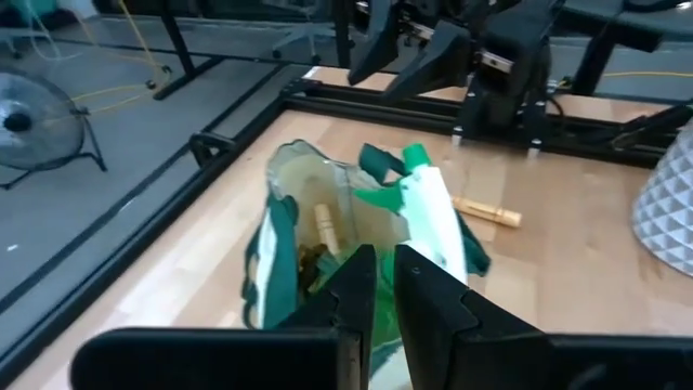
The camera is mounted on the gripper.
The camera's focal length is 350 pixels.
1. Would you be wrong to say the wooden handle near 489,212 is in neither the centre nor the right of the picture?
Yes.
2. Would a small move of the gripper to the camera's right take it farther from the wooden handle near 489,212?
No.
